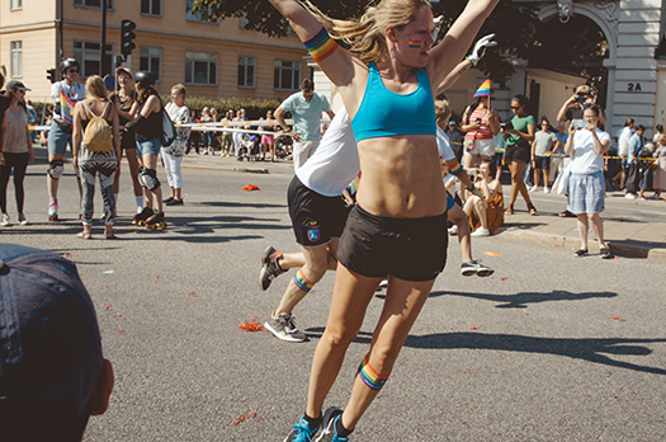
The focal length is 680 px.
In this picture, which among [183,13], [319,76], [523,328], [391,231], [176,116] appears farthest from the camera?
[183,13]

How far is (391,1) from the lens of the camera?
10.1 feet

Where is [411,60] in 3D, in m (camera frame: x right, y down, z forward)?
(0.35, -0.72, 3.07)

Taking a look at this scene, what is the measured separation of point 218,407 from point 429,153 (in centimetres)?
186

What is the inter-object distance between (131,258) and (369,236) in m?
5.19

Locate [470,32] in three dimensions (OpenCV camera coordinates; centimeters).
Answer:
(65, -90, 325)

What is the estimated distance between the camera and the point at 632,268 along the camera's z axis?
829 centimetres

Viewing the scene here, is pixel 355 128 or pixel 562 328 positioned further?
pixel 562 328

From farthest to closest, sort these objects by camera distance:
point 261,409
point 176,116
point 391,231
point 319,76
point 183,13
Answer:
1. point 183,13
2. point 319,76
3. point 176,116
4. point 261,409
5. point 391,231

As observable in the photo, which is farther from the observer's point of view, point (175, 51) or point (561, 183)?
point (175, 51)

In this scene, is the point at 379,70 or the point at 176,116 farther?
the point at 176,116

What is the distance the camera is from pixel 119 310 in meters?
5.60

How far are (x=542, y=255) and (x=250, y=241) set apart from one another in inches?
148

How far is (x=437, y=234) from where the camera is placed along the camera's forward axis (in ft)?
10.0

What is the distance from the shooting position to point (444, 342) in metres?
5.10

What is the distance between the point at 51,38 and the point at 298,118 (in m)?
31.1

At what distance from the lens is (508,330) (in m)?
5.46

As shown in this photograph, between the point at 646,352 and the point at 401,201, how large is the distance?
120 inches

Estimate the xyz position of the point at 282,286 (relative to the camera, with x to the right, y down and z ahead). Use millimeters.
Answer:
(-501, 639, 6740)

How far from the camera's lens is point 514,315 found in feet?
19.5

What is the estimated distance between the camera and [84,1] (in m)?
36.1

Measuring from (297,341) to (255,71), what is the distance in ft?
133

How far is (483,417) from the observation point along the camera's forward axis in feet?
12.5
